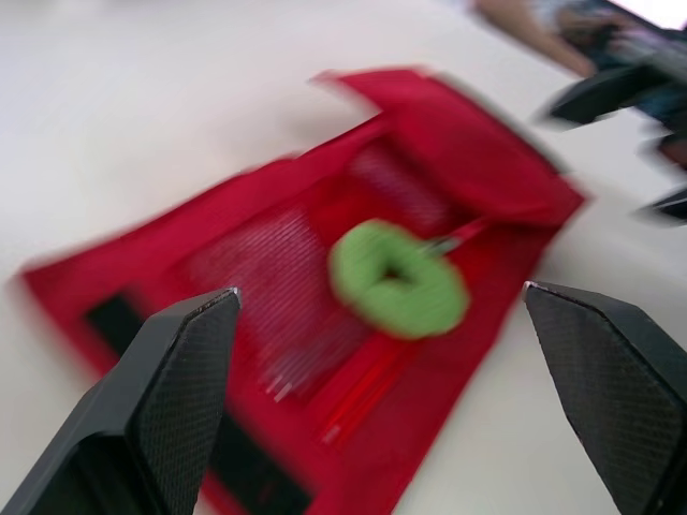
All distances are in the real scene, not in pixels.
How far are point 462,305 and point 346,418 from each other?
84 mm

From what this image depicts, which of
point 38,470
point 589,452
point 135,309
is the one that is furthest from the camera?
point 135,309

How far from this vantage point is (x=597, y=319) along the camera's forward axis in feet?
0.243

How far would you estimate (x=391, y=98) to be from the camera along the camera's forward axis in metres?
0.255

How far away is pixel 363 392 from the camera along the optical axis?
192mm

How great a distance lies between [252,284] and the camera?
0.203m

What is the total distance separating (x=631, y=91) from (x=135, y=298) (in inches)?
11.20

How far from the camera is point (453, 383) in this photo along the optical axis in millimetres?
213

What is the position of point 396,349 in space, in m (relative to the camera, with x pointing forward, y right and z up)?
(0.209, 0.024, -0.044)

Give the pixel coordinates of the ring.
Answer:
[397,278]

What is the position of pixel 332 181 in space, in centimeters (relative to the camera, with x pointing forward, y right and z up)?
(26.3, -0.9, 4.9)

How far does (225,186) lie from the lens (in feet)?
0.767

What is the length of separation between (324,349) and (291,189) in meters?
0.100

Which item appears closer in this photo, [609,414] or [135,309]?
[609,414]

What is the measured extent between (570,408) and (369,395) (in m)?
0.118

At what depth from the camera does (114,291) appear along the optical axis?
0.177 meters

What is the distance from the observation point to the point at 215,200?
22.6cm
